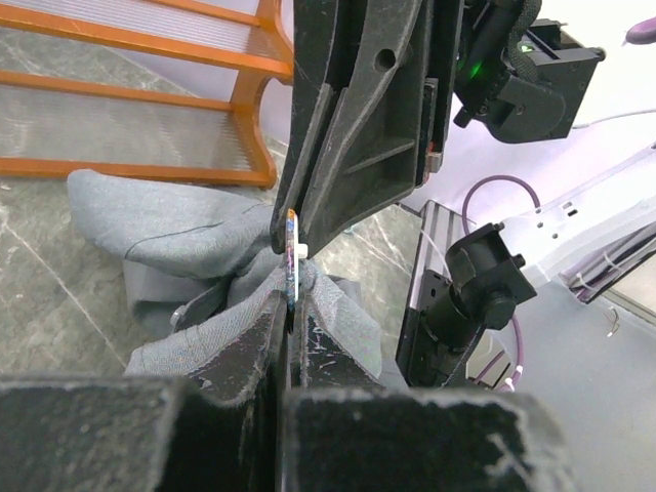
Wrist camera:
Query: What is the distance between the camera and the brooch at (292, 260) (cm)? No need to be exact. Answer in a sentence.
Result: I'd estimate 15 centimetres.
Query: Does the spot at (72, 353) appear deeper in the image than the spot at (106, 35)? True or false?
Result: False
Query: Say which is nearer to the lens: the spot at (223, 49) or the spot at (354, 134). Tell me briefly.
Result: Closer: the spot at (354, 134)
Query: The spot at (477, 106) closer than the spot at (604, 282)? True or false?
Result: True
